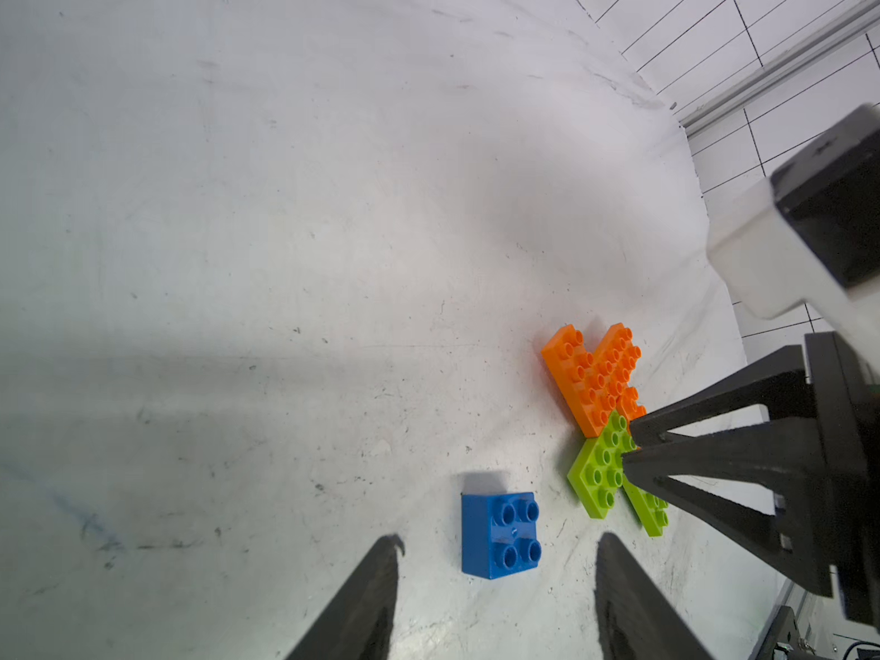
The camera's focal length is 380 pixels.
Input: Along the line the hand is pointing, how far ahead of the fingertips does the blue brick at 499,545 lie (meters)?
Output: About 0.047 m
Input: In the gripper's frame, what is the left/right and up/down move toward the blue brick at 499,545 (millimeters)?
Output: Right by 10 mm, then down by 64 mm
